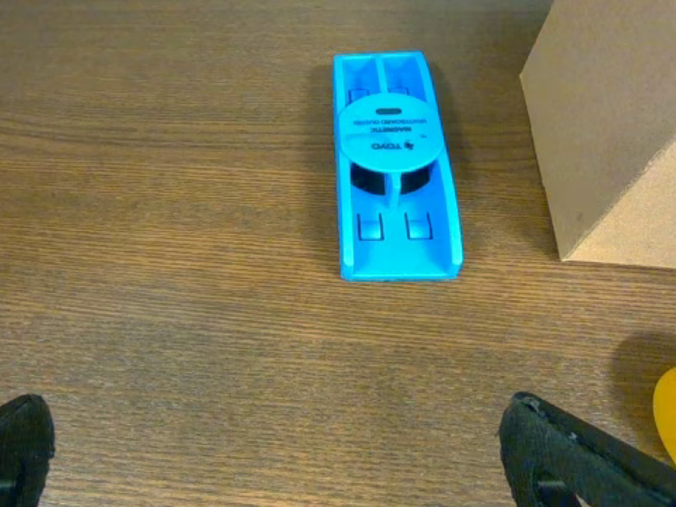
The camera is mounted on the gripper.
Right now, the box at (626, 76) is 7 inches from the gripper tips.
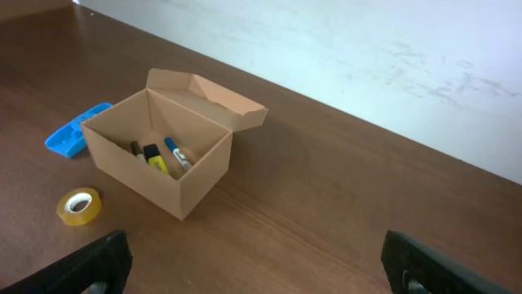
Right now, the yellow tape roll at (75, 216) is 16 inches from the gripper tips.
